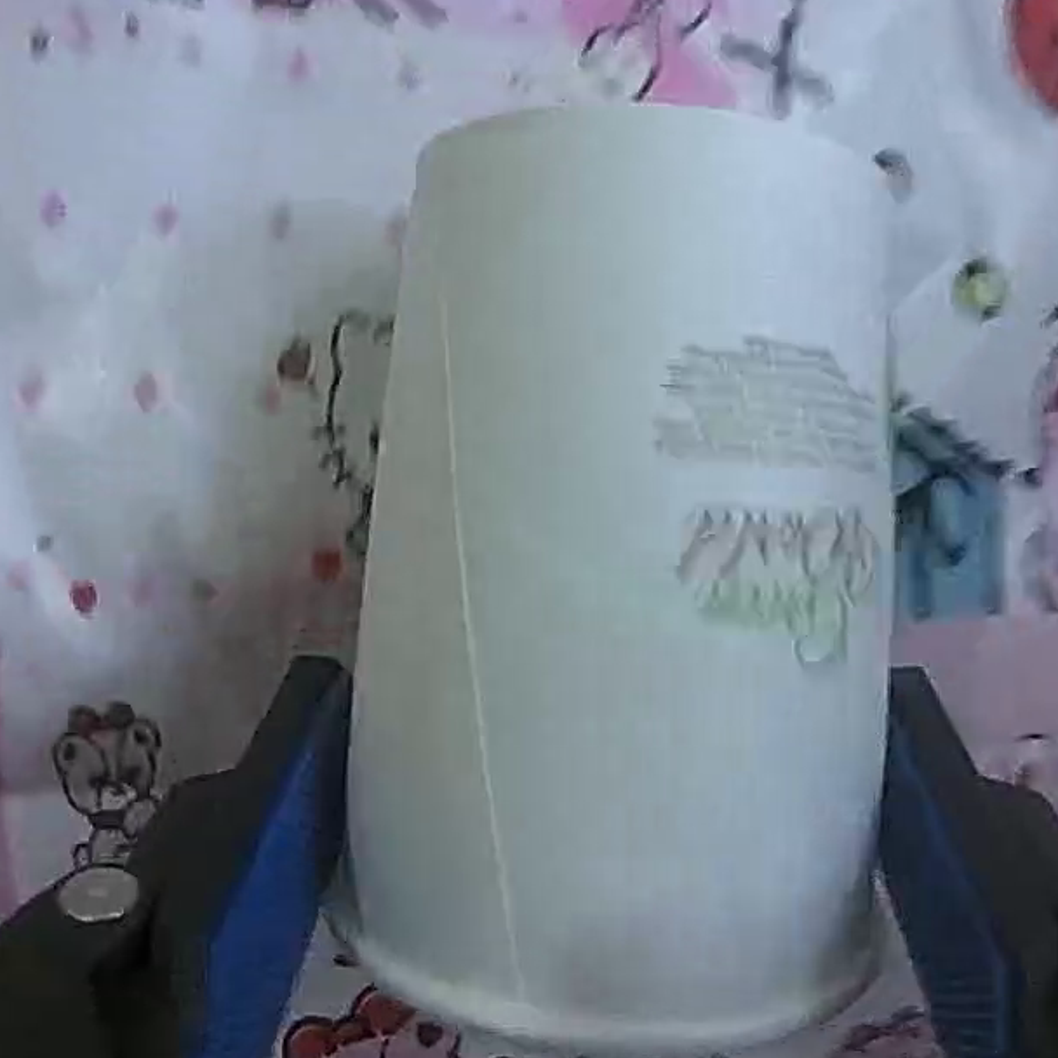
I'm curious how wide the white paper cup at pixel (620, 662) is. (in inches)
The estimated width of the white paper cup at pixel (620, 662) is 2.0 inches.

